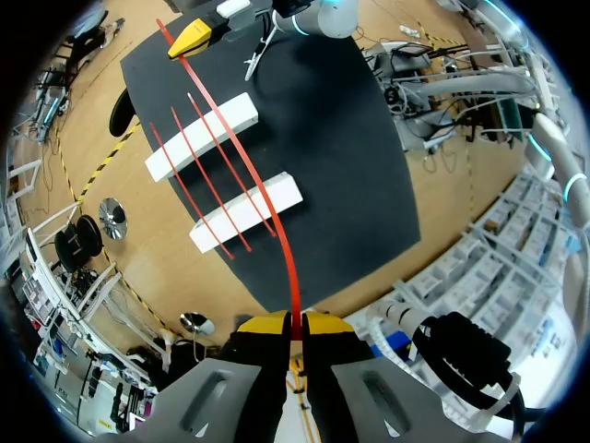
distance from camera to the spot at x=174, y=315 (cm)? 154.9 centimetres
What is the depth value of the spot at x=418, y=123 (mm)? 994 millimetres
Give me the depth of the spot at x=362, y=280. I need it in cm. 181.6 centimetres
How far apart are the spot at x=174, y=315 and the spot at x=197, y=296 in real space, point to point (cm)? 44.9 centimetres
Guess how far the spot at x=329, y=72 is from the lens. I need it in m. 0.427 metres
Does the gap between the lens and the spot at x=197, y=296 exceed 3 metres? No
